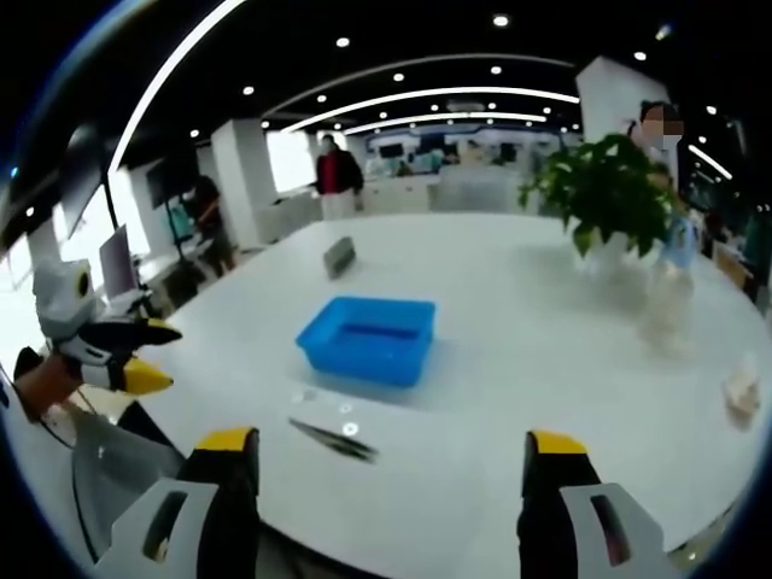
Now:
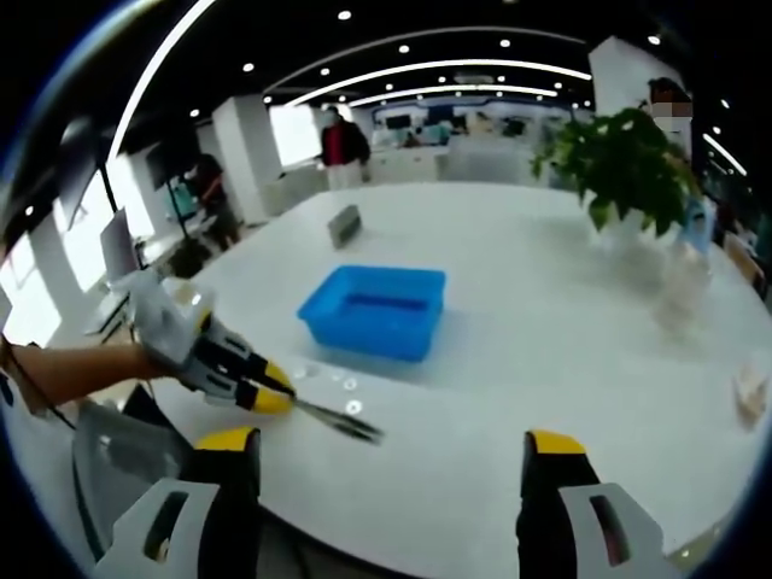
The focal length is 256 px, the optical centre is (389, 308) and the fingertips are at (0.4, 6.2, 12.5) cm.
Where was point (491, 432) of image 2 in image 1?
[483, 449]
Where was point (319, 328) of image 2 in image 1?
[315, 355]
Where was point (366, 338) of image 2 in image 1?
[361, 365]
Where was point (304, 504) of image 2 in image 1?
[301, 516]
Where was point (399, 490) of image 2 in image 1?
[394, 503]
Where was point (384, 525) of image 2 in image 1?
[380, 536]
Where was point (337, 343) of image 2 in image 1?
[333, 369]
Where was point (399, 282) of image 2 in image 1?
[392, 313]
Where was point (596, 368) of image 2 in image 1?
[582, 386]
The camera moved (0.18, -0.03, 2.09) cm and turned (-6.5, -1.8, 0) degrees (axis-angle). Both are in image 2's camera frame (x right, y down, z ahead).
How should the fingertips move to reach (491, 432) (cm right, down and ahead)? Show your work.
In image 1: (483, 449)
Lens distortion: too large to triangulate
Estimated depth ≈ 20.9 cm
Right of the camera ≈ 9.7 cm
Down from the camera ≈ 11.8 cm
Offset = (right, down, depth) − fingertips = (9.7, 11.8, 20.9) − (0.4, 6.2, 12.5) = (9.3, 5.6, 8.4) cm
Between the fingers? no
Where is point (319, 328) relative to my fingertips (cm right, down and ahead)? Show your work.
In image 1: (315, 355)
Lens distortion: small
Corrected for the turn = (315, 355) rotated by (6.5, 1.8, 0) degrees = (325, 325)
Shift in x = 325 − 319 = 6 px, too small to triangulate
Estimated depth ≈ 31.6 cm
Right of the camera ≈ -8.9 cm
Down from the camera ≈ 2.6 cm
Offset = (right, down, depth) − fingertips = (-8.9, 2.6, 31.6) − (0.4, 6.2, 12.5) = (-9.3, -3.6, 19.1) cm
Between the fingers? no
